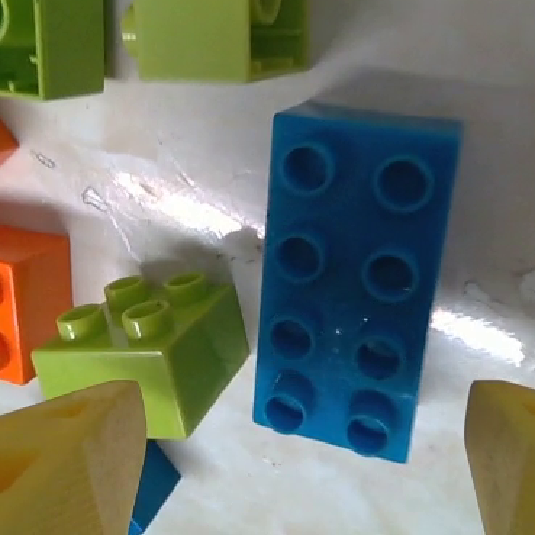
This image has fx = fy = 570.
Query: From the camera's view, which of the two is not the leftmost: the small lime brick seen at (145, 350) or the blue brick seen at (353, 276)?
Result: the blue brick
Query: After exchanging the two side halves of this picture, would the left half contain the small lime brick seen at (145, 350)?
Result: no
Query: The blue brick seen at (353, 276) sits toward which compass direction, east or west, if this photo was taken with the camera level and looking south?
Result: west
